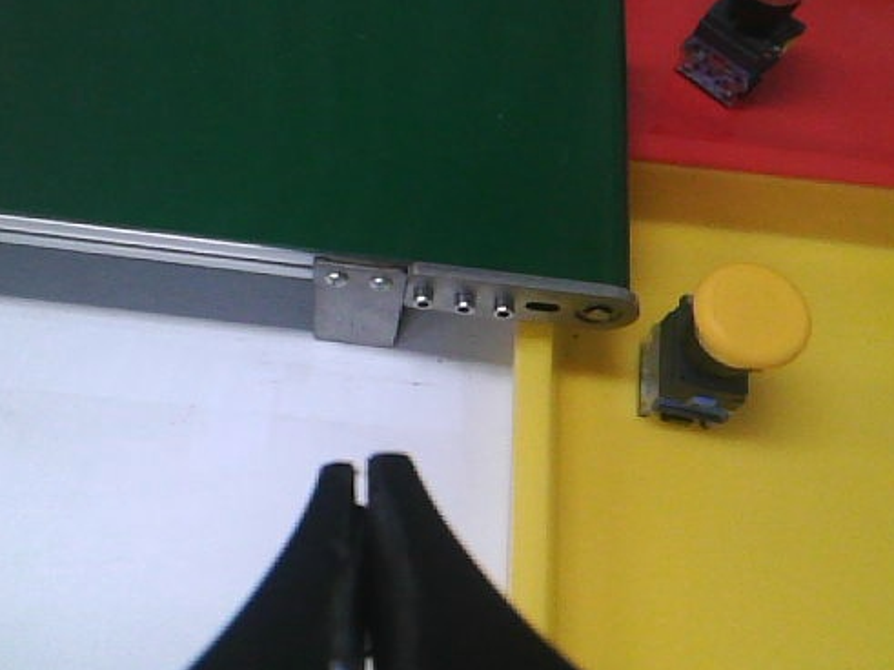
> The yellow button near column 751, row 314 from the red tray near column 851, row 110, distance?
approx 19.2 cm
